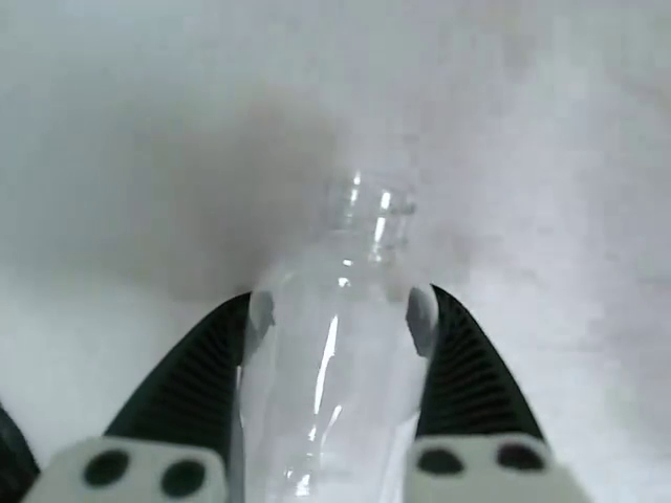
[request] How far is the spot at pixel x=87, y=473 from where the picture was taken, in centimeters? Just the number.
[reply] 7.2
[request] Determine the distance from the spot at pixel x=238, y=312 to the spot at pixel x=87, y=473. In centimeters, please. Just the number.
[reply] 5.4
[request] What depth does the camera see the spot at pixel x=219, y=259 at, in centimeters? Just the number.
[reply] 12.8
